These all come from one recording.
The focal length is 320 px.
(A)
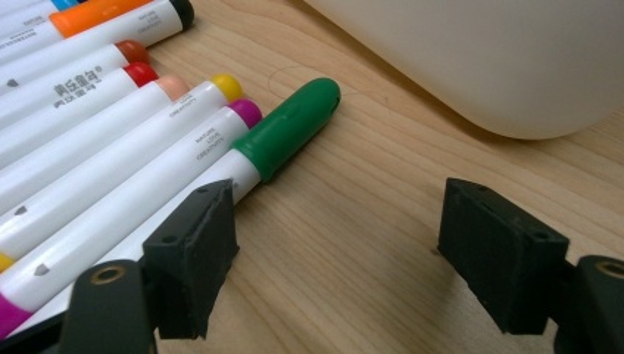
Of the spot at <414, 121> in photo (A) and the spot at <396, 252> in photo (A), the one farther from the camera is the spot at <414, 121> in photo (A).
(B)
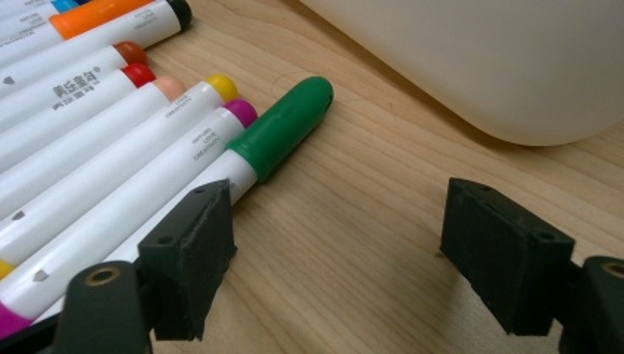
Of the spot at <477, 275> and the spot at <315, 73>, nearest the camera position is the spot at <477, 275>.
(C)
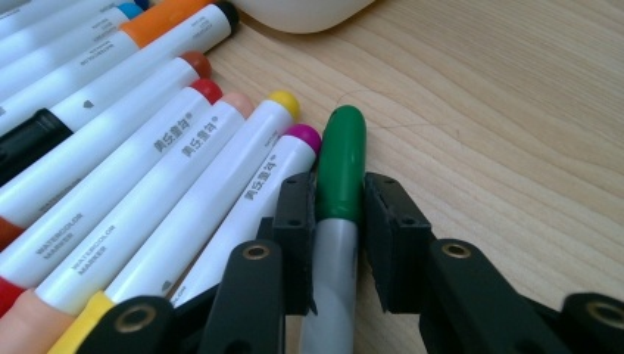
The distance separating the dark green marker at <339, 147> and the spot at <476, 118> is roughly 7.5 cm.
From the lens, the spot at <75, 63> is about 13.0 cm away.
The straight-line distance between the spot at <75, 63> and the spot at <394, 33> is 14.5 cm.
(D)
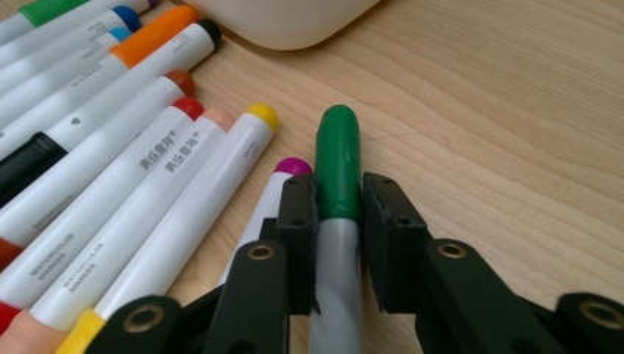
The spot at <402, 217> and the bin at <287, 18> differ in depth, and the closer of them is the spot at <402, 217>.
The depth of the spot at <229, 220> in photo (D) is 11.8 cm.
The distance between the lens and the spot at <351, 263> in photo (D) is 8.3 cm.
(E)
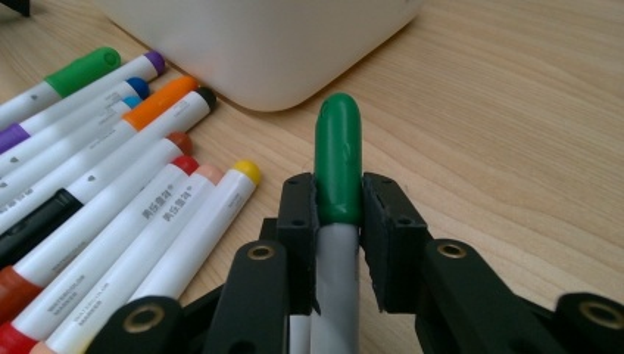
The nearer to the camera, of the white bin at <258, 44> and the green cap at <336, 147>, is the green cap.
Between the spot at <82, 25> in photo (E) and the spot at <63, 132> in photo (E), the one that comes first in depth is the spot at <63, 132> in photo (E).
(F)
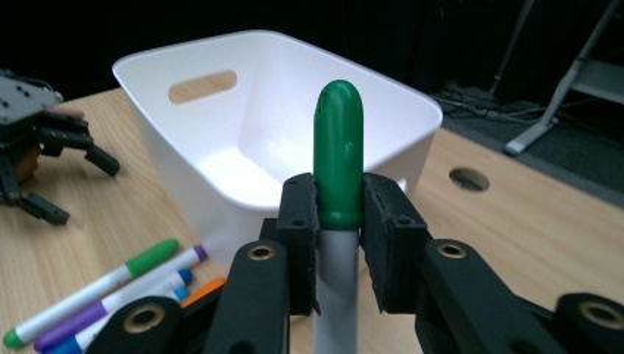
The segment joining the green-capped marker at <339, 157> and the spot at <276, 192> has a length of 28.1 cm.
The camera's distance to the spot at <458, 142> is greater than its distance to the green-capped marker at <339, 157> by 37.3 cm.
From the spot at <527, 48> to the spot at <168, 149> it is 214.0 cm.
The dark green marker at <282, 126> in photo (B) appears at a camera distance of 11.2 cm.
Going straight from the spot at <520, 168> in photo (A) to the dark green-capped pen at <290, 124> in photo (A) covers 8.8 cm.
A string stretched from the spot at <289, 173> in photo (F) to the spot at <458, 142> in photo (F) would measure 25.8 cm.
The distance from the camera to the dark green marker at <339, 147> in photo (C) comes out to 9.7 cm.
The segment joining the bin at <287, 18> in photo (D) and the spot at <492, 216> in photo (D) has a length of 11.2 cm.
